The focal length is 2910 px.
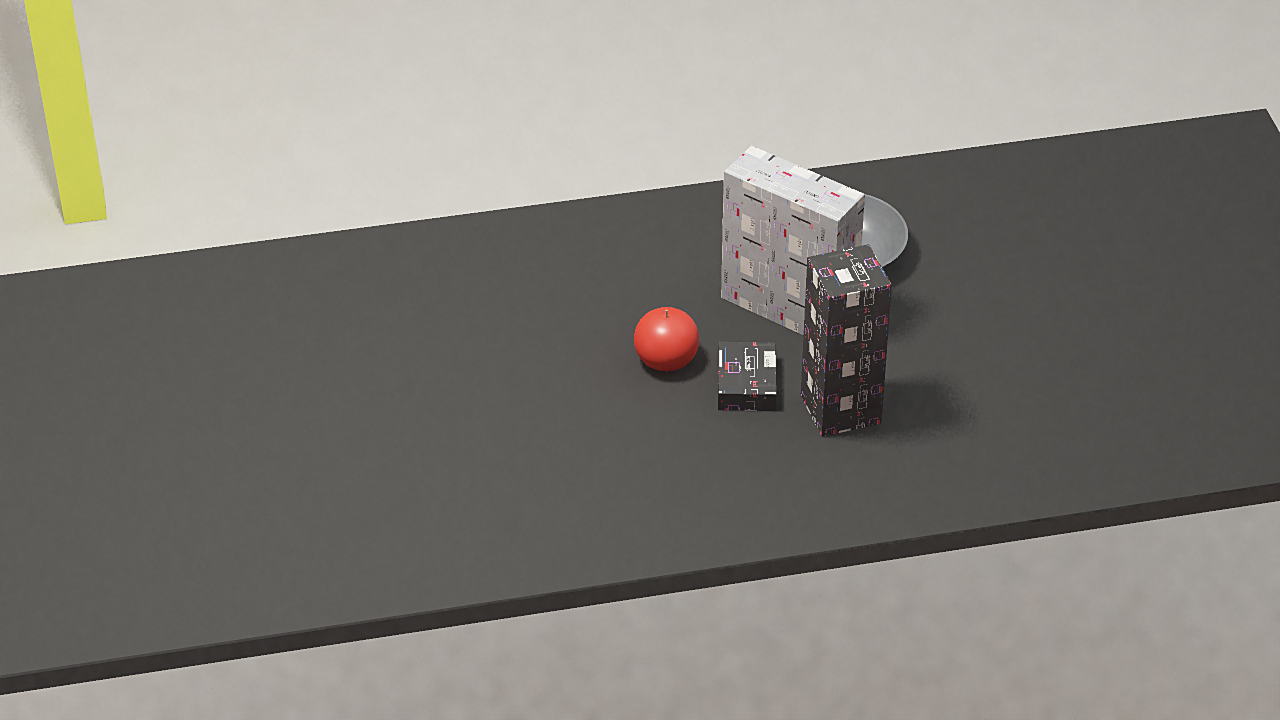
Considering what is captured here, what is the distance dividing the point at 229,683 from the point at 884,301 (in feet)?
4.58

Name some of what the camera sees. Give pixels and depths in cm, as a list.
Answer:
- box [781,232]: 327.3 cm

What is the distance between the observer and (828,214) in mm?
3215

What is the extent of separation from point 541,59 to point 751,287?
1873mm

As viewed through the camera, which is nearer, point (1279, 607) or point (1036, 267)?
point (1036, 267)

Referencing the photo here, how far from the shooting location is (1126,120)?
5.02 m

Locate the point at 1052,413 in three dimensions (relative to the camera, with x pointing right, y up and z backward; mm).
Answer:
(462, -60, -3260)

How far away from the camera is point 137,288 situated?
11.214ft

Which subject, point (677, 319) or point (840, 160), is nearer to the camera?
point (677, 319)

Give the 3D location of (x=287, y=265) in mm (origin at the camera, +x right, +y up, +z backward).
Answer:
(-418, 112, -3447)

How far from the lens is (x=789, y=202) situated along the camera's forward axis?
3.24m

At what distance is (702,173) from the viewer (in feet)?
16.14

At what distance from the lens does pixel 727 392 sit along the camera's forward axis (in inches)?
127.85

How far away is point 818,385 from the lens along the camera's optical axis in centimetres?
320.2

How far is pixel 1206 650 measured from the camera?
4.14 metres

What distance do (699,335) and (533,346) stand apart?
7.56 inches

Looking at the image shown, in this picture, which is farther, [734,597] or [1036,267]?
[734,597]

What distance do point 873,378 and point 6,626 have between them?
0.97m
